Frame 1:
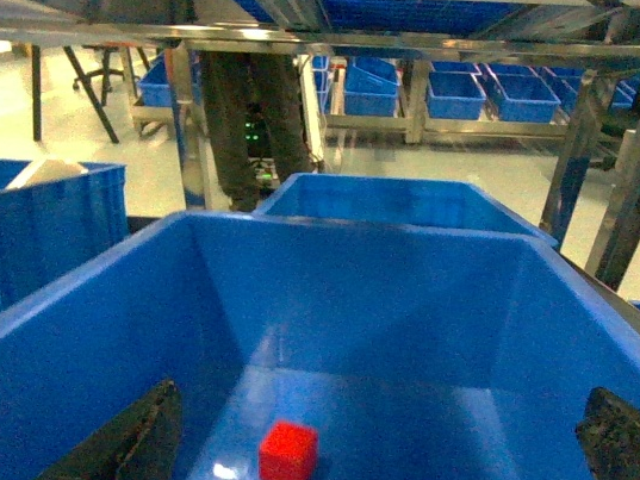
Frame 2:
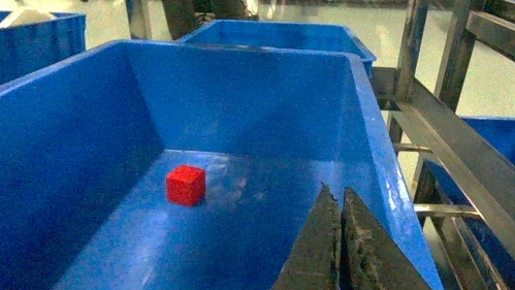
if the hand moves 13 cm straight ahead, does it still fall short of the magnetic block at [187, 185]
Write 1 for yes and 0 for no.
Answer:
1
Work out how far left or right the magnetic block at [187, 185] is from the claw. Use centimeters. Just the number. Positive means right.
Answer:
-14.9
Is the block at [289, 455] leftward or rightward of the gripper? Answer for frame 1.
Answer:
left
